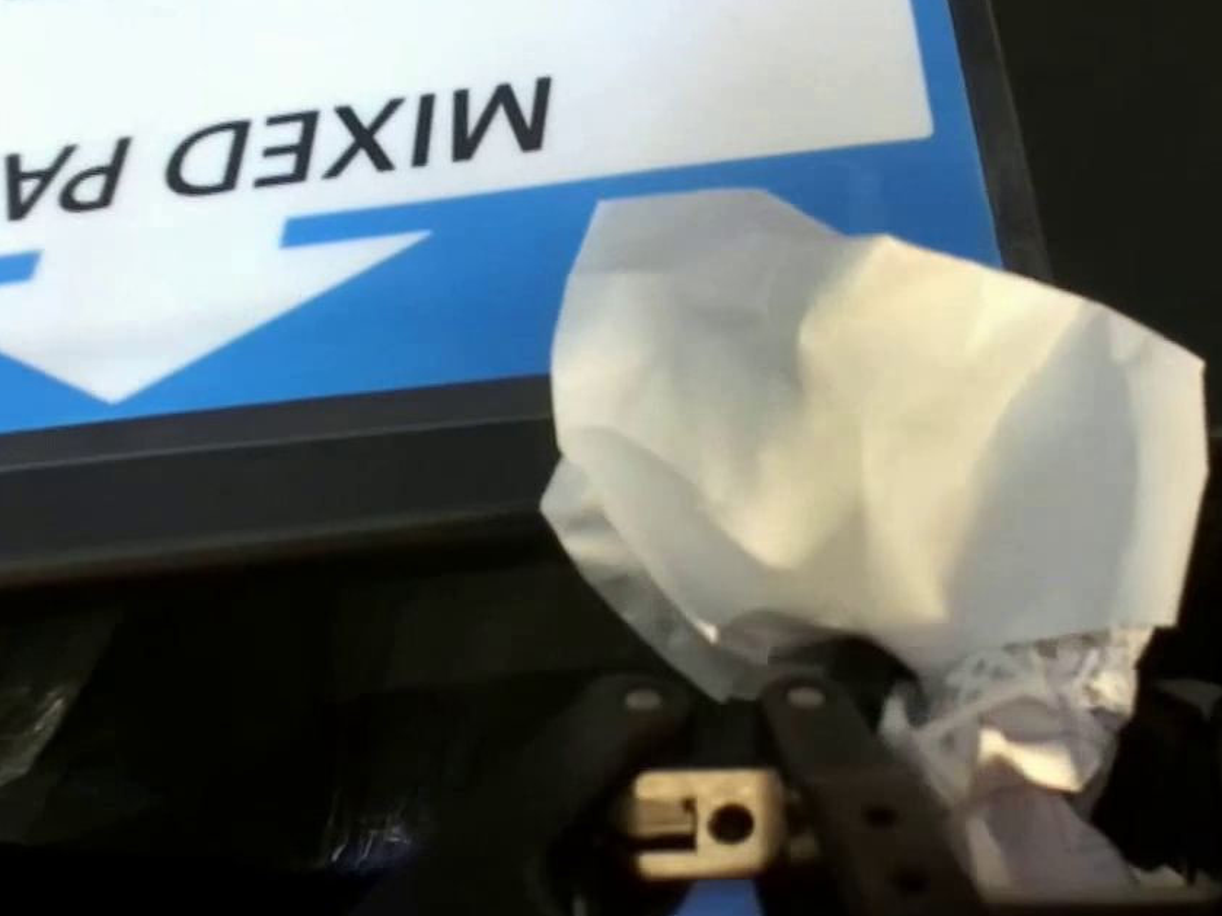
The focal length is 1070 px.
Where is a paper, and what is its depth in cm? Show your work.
Location: (886, 434)
Endpoints: (555, 346), (1156, 626)
Span in pixels = √((1156 − 555)² + (626 − 346)²) = 663 px
Actual span ≈ 8.6 cm
Depth = focal length × actual span ÷ span in pixels = 1070 × 8.6 ÷ 663 = 13.9 cm
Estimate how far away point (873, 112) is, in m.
0.179
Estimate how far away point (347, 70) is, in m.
0.201
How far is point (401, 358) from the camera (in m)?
0.168
